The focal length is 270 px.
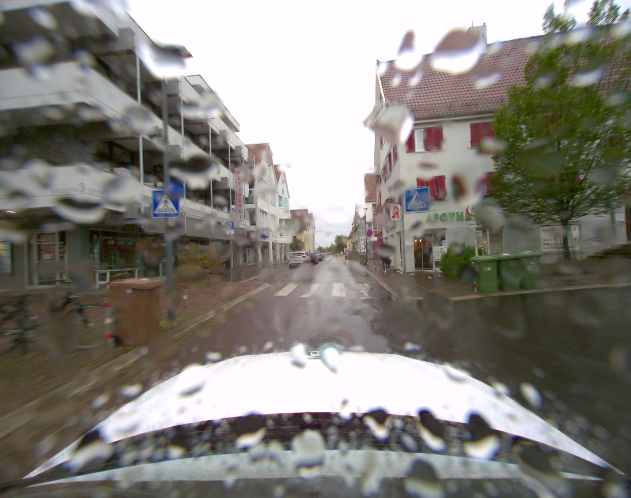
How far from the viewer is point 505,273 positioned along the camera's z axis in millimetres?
7748

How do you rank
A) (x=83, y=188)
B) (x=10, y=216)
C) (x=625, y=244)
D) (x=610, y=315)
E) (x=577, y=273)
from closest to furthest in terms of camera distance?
1. (x=610, y=315)
2. (x=83, y=188)
3. (x=577, y=273)
4. (x=10, y=216)
5. (x=625, y=244)

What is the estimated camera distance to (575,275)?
937 cm

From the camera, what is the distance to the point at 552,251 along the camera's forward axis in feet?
42.9

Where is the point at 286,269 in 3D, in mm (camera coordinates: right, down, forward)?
(-2440, 1743, 22488)

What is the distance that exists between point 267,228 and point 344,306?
91.6 feet

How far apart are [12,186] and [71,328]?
9.38 m

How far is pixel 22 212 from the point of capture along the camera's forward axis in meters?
9.96

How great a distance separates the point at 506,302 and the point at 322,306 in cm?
530

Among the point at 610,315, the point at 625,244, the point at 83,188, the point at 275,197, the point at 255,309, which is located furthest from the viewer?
the point at 275,197

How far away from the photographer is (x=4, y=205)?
9378 millimetres

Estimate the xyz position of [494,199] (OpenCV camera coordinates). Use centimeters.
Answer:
(906, -250, 1360)

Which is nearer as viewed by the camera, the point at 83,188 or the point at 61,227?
the point at 83,188

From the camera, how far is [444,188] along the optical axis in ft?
45.2

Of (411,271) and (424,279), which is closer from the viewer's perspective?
(424,279)

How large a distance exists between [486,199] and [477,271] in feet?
24.8

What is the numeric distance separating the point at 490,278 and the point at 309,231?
60184 millimetres

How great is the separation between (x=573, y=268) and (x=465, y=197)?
17.8 feet

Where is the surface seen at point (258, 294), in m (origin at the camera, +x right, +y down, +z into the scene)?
(-2.04, 1.61, 9.43)

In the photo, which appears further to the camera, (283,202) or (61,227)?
(283,202)

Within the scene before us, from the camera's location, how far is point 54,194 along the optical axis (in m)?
9.22

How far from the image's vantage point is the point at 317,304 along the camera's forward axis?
762 cm

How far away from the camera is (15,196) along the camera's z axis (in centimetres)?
936
